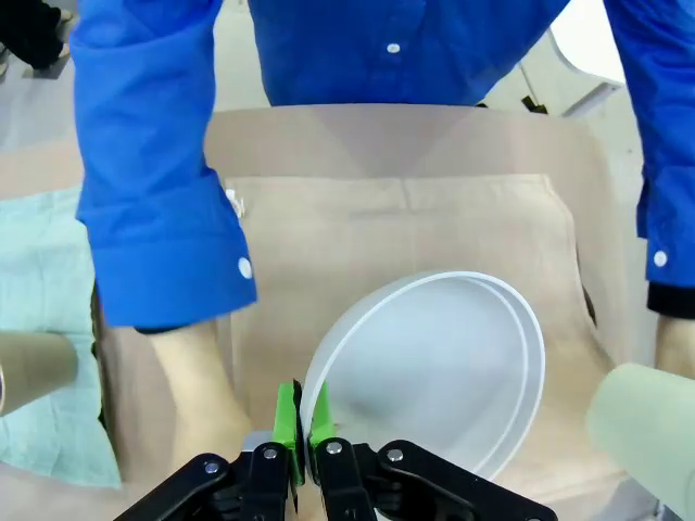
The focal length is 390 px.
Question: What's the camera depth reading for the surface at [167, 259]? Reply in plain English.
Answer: Approximately 231 millimetres.

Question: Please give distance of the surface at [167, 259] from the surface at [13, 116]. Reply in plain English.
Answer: Around 1844 millimetres, point to point.

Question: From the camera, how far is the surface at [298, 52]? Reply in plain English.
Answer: The surface at [298, 52] sits about 386 millimetres away.

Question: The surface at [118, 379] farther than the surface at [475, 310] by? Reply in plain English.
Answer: That's about 231 millimetres.

